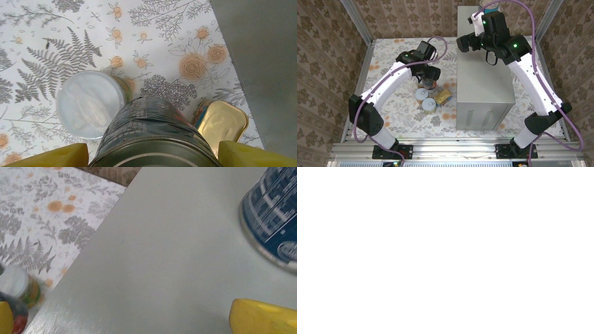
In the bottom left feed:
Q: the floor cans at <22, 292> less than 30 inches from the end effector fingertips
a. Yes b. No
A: a. Yes
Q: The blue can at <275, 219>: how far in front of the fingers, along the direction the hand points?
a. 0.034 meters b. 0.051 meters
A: b. 0.051 meters
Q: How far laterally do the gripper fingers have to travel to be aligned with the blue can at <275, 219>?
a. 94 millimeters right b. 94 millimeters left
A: a. 94 millimeters right
